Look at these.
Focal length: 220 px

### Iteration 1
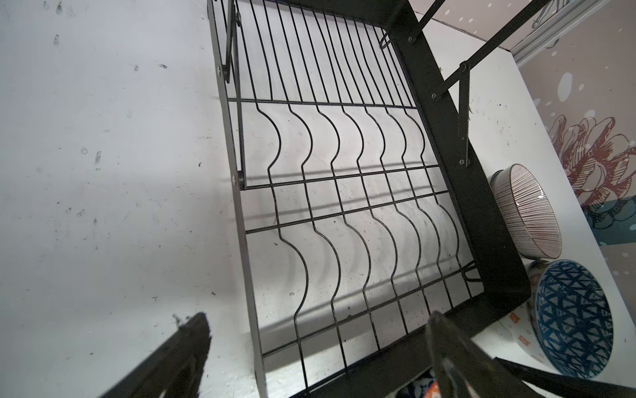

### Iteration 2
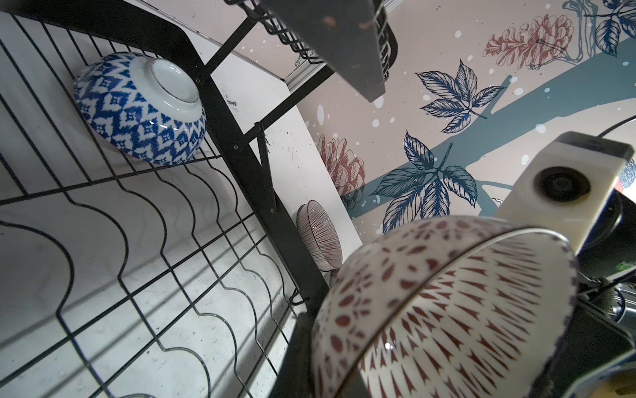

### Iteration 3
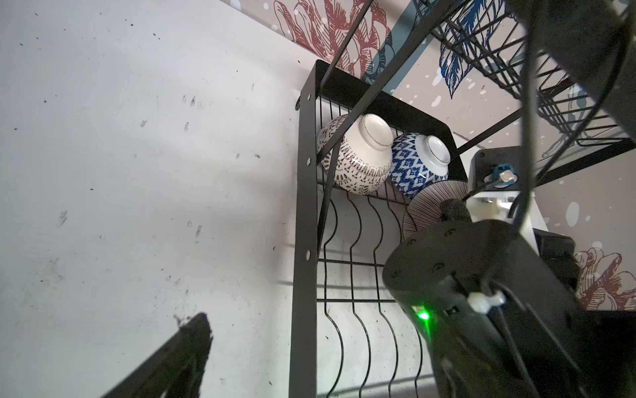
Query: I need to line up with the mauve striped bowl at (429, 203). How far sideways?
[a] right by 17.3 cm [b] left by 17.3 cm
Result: a
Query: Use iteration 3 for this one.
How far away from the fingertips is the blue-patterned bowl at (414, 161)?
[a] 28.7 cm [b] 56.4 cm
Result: a
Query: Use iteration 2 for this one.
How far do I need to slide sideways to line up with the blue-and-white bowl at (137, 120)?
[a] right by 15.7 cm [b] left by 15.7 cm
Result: b
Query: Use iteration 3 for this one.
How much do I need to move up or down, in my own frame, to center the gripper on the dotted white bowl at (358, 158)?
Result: up by 0.2 cm
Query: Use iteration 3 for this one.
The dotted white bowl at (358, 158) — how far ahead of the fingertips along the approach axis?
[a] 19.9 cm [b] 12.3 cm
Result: a
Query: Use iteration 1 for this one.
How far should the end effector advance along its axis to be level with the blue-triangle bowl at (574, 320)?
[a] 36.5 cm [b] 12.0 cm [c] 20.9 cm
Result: b
